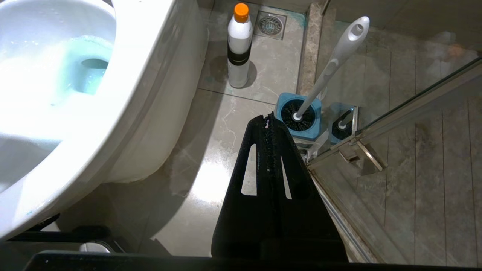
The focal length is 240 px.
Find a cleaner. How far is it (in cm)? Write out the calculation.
Position in the image: (239, 45)
Endpoints: (227, 45), (251, 45)
Apparent size = 251 - 227 = 24 px
Actual size ~ 5.7 cm
Distance = focal length * actual size / apparent size = 240 * 5.7 / 24 = 57.0 cm
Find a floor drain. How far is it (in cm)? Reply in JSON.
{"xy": [270, 25], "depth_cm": 80.9}
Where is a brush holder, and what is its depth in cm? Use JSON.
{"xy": [299, 117], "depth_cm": 54.8}
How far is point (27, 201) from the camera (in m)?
0.258
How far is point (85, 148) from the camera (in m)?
0.278
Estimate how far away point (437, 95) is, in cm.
22.8
